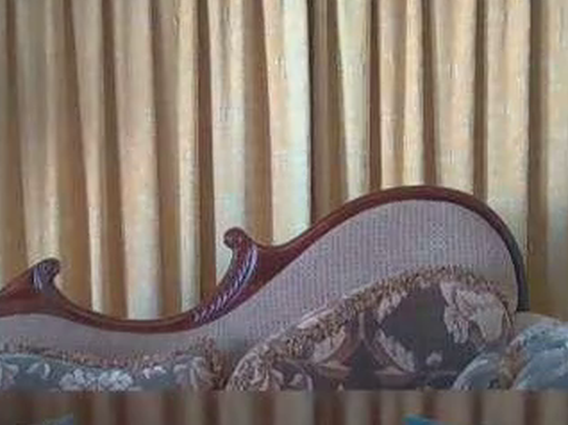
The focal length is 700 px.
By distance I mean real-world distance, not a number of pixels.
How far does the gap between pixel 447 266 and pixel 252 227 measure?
89.8cm

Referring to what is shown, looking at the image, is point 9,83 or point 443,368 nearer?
point 443,368

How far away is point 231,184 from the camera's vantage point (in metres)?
2.527

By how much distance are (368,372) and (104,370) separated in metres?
0.678

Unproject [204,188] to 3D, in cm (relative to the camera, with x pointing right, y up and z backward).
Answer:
(-29.1, 8.6, -255.1)

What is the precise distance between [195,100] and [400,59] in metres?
0.744

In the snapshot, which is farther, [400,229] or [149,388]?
[400,229]

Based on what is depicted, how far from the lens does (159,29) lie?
2538mm

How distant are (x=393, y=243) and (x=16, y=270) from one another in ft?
4.666

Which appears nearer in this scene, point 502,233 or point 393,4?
point 502,233

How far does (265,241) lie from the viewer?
252.8cm

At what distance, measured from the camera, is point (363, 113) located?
2.573 m

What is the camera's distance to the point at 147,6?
252.4 centimetres

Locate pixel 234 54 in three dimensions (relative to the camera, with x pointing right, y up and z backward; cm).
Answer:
(-17.8, 55.7, -252.2)

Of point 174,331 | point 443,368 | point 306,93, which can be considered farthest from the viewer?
point 306,93

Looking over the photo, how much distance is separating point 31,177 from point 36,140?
0.140 meters

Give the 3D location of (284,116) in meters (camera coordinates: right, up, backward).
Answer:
(-0.001, 0.334, -2.517)

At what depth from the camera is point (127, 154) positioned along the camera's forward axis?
2536 mm

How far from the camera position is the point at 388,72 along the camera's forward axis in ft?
8.516

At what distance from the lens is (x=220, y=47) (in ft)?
8.305

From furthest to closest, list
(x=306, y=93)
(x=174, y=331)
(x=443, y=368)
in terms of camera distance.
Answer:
(x=306, y=93) → (x=174, y=331) → (x=443, y=368)

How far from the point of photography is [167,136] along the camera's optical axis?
2542 mm

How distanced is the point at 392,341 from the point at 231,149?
3.510 ft
